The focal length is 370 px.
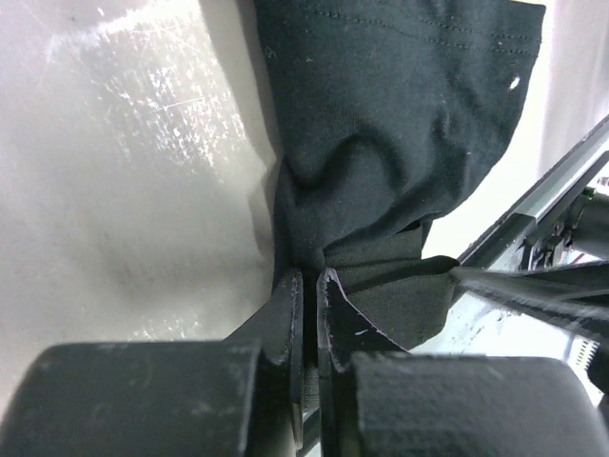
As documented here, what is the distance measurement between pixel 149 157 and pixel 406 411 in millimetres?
97

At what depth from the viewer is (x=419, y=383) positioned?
32 millimetres

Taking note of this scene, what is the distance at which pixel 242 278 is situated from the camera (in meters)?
0.140

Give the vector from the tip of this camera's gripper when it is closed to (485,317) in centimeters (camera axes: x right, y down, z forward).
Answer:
(15.6, 5.9, 17.8)

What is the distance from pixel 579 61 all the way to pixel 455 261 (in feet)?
0.729

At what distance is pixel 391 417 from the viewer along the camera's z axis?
30mm

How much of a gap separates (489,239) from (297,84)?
24.9 centimetres

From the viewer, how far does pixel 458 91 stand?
0.510 feet

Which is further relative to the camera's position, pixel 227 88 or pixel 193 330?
pixel 193 330

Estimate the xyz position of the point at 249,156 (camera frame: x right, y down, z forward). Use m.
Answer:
(-0.020, -0.024, 0.124)

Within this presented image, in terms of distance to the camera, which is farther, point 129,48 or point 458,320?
point 458,320

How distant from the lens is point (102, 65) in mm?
89

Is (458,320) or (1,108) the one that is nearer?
(1,108)

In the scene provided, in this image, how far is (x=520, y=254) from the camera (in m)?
0.340

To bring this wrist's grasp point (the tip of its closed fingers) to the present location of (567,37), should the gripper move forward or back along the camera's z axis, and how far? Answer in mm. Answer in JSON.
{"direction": "forward", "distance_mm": 102}

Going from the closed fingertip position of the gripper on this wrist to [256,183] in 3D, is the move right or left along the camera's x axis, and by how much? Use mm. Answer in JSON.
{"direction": "left", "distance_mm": 19}

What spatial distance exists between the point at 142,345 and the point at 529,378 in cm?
3.5

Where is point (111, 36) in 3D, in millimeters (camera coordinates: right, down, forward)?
(-47, -46, 88)

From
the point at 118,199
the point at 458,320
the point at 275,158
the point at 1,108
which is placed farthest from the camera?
the point at 458,320

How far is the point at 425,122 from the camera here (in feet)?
0.480

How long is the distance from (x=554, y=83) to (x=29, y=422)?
0.328 metres

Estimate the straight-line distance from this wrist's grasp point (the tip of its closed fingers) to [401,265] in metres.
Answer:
0.044

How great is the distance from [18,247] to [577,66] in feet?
1.172

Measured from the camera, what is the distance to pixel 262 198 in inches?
5.25

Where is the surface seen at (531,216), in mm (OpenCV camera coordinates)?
(197, -11, 327)

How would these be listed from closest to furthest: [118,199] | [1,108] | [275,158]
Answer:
1. [1,108]
2. [118,199]
3. [275,158]

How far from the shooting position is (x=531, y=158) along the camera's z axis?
28.4cm
